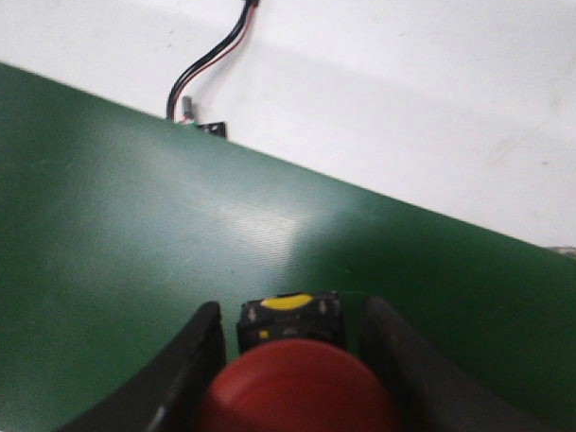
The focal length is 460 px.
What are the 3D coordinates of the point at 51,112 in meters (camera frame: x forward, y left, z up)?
(0.209, 0.105, 0.046)

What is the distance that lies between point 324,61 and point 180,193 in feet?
0.421

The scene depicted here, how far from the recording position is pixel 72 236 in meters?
0.204

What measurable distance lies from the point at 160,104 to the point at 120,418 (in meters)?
0.237

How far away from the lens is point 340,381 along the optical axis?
0.270 ft

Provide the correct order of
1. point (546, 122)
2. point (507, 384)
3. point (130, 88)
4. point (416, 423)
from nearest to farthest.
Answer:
point (416, 423) < point (507, 384) < point (546, 122) < point (130, 88)

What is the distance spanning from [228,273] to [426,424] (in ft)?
0.447

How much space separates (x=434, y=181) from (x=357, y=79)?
74 millimetres

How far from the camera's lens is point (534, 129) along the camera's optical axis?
260 mm

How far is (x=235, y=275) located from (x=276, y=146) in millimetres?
102

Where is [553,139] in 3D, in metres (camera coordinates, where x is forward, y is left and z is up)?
(0.259, -0.147, 0.042)

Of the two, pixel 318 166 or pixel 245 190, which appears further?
pixel 318 166

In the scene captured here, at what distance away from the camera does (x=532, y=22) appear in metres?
0.265

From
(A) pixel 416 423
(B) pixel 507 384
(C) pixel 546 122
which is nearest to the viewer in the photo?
(A) pixel 416 423

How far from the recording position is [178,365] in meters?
0.083

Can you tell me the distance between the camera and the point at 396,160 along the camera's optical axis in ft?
0.873

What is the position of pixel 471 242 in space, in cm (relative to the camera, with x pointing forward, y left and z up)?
(18.9, -7.4, -1.1)

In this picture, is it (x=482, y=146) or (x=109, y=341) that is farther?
(x=482, y=146)

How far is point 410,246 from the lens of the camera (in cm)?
19.1

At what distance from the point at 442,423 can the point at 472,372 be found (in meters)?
0.135

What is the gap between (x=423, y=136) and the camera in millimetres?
266

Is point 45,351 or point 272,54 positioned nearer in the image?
point 45,351

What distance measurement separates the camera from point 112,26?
28.5 cm
